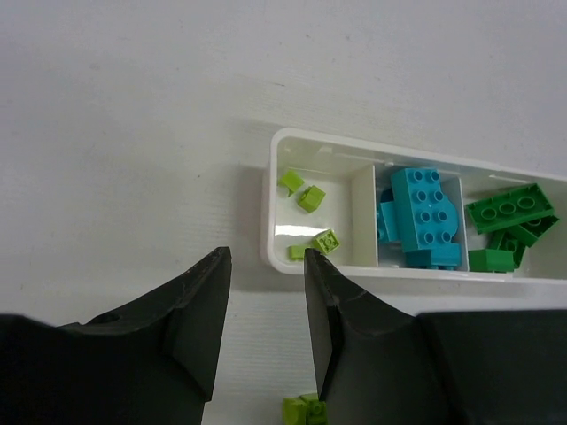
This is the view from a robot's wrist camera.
end effector lateral offset to the white tray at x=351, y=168: 60 mm to the right
forward gap from fingertips along the gripper's pointing direction to the white tray: 128 mm
